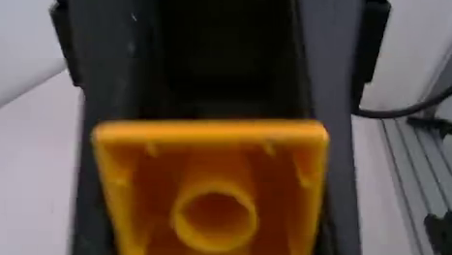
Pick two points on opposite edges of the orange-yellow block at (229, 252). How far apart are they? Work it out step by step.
Physical size: about 3.2 cm
Edge pixels: (118, 252), (311, 252)
Size in pixels = 311 - 118 = 193 px
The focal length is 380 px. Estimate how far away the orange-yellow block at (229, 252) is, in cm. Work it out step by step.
Depth = focal length * physical size / size in pixels = 380 * 3.2 / 193 = 6.3 cm
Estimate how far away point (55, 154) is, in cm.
54.2
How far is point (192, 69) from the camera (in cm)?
12.0
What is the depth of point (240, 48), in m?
0.12
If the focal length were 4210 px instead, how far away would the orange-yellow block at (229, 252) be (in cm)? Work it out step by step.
Depth = focal length * physical size / size in pixels = 4210 * 3.2 / 193 = 69.8 cm
